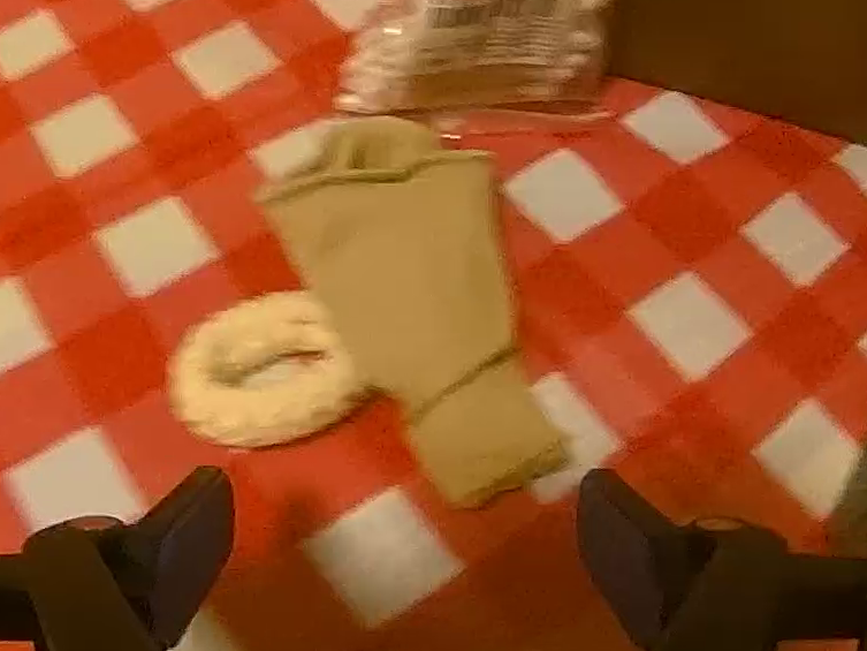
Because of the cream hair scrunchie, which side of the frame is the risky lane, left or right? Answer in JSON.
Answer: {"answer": "left"}
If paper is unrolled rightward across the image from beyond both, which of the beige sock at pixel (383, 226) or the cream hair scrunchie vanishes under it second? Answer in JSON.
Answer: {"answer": "the beige sock"}
